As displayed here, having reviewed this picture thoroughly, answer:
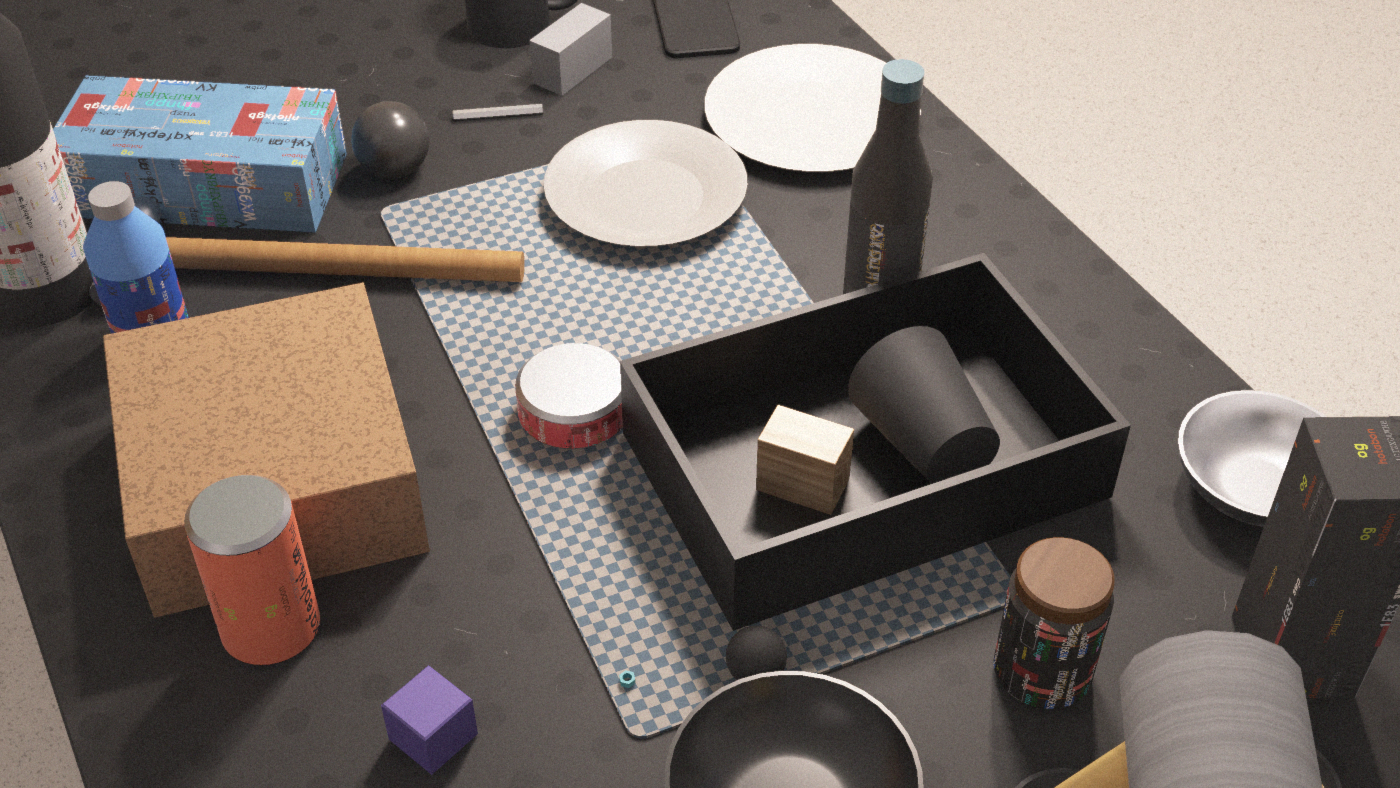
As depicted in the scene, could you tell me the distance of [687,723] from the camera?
1057 mm

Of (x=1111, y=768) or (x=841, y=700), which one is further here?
(x=841, y=700)

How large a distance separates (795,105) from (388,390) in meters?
0.55

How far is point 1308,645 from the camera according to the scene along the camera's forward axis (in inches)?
42.09

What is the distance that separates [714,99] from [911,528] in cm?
55.5

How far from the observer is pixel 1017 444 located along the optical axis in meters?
1.26

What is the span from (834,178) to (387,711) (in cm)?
66.3

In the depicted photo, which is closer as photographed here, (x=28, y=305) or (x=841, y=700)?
(x=841, y=700)

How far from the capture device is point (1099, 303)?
138.2 centimetres

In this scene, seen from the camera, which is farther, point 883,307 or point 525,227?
point 525,227

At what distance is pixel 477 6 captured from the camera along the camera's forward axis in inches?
63.59

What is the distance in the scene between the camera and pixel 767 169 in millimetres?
1506

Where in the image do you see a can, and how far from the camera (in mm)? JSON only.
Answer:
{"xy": [253, 568], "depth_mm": 1056}

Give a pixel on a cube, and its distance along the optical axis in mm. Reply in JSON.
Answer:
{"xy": [430, 719], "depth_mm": 1051}

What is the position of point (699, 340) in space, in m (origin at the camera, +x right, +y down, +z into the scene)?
(0.000, -0.039, 1.237)

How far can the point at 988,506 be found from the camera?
1172 mm

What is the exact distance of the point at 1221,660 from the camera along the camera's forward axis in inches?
28.16

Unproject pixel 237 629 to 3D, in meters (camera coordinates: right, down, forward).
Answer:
(-0.298, 0.152, 1.098)

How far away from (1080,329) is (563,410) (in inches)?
16.70
